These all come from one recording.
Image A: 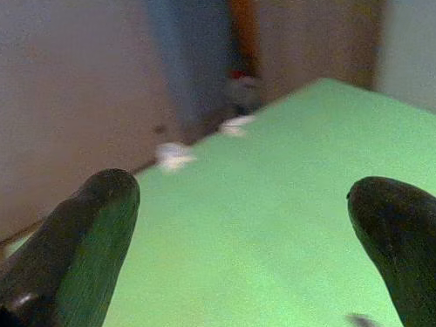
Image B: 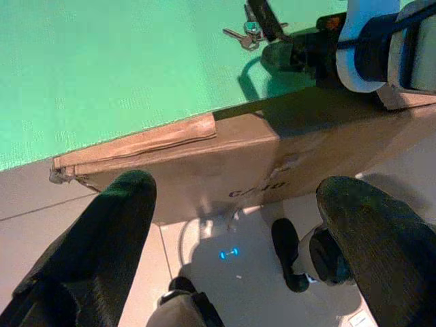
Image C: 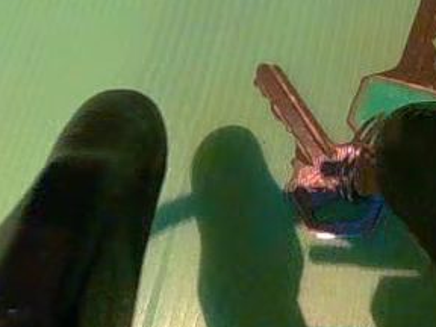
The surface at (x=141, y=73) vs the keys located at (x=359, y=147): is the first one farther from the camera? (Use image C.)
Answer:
yes
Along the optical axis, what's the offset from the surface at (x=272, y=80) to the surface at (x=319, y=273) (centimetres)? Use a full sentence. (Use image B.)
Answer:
The surface at (x=319, y=273) is farther from the camera than the surface at (x=272, y=80) by 11.3 centimeters.
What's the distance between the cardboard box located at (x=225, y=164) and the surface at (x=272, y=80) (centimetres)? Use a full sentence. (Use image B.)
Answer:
The 3D distance between the cardboard box located at (x=225, y=164) and the surface at (x=272, y=80) comes to 10.3 centimeters.
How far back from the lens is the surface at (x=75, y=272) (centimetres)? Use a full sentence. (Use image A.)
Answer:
The distance between the lens and the surface at (x=75, y=272) is 6.3 centimeters.
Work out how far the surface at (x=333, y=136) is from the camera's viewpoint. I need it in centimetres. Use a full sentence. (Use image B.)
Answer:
The camera sees the surface at (x=333, y=136) at a depth of 29.8 centimeters.
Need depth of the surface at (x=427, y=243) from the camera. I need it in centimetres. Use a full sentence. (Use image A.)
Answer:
The surface at (x=427, y=243) sits 7.0 centimeters from the camera.
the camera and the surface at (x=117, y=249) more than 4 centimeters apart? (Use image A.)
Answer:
yes
